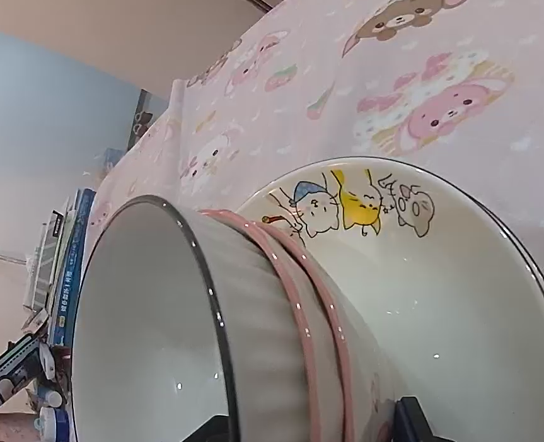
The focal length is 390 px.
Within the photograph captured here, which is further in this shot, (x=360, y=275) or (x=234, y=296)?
(x=360, y=275)

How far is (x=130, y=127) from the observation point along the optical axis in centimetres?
337.9

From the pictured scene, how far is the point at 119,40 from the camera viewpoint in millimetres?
1620

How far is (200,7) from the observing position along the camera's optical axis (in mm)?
1518

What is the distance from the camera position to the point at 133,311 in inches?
5.49

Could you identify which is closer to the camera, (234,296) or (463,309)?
(234,296)

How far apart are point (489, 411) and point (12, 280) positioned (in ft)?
8.64

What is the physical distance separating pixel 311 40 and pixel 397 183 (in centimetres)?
22.2

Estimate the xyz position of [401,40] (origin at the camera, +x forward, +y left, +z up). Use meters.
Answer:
(0.229, -0.079, 0.125)

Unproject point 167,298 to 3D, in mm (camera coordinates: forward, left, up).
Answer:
(136, 38, -27)

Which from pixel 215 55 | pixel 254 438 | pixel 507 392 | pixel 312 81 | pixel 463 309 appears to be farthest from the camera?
pixel 215 55

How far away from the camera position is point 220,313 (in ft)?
0.23

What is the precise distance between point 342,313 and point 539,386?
0.06 m

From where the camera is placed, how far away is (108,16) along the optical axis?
4.899 feet

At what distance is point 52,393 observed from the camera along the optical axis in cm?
54.2

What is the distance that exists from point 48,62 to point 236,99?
3579 millimetres

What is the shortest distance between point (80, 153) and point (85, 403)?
319.1 centimetres

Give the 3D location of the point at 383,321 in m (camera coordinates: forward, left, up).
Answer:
(0.144, -0.044, -0.039)

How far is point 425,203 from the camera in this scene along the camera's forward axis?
0.422 feet

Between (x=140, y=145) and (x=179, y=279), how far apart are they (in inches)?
19.39

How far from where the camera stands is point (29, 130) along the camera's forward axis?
2611mm

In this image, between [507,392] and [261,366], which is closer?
[261,366]

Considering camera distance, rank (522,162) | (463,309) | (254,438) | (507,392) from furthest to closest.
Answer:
(522,162) → (463,309) → (507,392) → (254,438)
